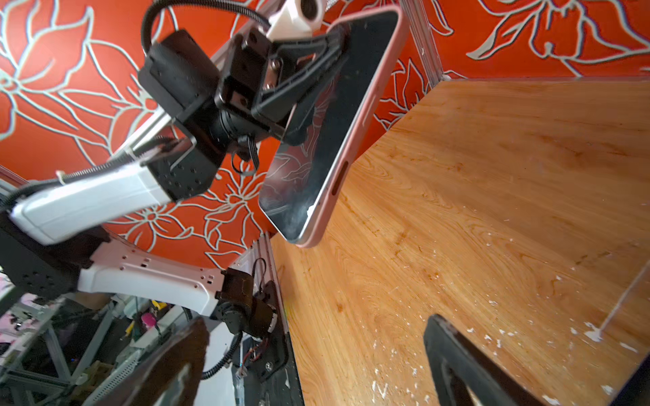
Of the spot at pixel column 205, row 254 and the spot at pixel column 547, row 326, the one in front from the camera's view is the spot at pixel column 547, row 326.
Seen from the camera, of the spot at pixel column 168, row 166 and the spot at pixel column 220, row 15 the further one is the spot at pixel column 220, row 15.
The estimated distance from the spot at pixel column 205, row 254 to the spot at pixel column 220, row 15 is 24.5 in.
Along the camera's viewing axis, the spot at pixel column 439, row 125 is 22.7 in out.
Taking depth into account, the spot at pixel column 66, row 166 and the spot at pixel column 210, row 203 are 12.7 in apart.
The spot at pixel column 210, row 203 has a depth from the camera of 26.9 in.
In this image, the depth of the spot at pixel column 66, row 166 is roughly 21.4 in.
